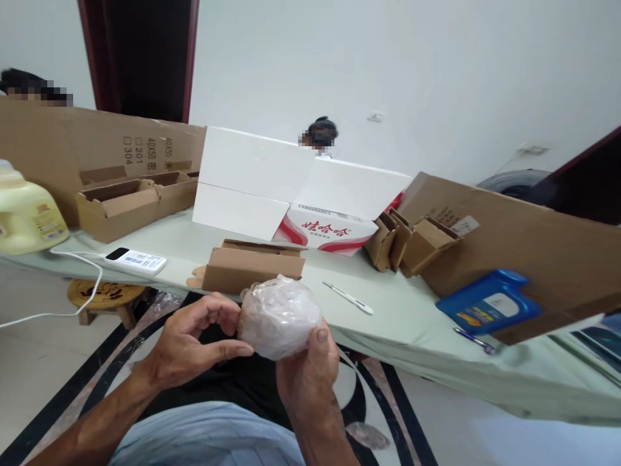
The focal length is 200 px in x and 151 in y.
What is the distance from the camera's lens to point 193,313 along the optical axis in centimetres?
19.0

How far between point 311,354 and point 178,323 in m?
0.149

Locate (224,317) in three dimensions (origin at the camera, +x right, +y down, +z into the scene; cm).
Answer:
(-10.4, 14.2, 23.8)

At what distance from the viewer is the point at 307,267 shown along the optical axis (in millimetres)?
757

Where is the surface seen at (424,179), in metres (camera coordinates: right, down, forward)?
(0.529, -0.347, 1.250)

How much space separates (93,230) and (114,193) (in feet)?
0.565

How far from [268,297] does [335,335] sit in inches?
22.72

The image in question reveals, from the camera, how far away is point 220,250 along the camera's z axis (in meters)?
0.388

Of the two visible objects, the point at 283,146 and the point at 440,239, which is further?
the point at 440,239

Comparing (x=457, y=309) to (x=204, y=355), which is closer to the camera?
(x=204, y=355)

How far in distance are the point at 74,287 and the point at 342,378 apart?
1150mm

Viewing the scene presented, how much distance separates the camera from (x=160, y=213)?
64.3 cm

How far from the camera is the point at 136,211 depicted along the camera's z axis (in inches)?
19.49

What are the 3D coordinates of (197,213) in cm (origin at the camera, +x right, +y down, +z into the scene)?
(-42.9, -10.3, 71.2)

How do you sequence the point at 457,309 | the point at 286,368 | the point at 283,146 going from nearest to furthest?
1. the point at 286,368
2. the point at 283,146
3. the point at 457,309

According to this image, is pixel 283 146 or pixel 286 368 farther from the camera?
pixel 283 146

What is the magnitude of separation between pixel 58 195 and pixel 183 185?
38.0 cm

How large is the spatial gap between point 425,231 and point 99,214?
3.460ft

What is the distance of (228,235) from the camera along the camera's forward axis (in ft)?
2.533

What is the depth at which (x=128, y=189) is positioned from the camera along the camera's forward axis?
0.541m

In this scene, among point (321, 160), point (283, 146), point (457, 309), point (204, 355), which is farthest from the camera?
point (457, 309)

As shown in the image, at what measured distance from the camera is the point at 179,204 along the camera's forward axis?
752 millimetres

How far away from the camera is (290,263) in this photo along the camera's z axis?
452 mm
